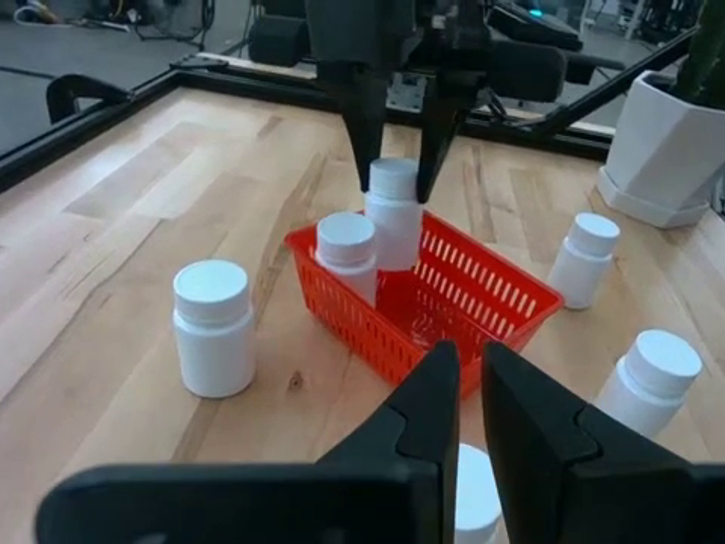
From one end to the other, the bottle at (x=213, y=304) is roughly 0.077 m.
The bottle at (x=213, y=304) is at a depth of 0.236 m.
The distance of the bottle at (x=213, y=304) from the red basket at (x=464, y=299) is about 0.179 m.
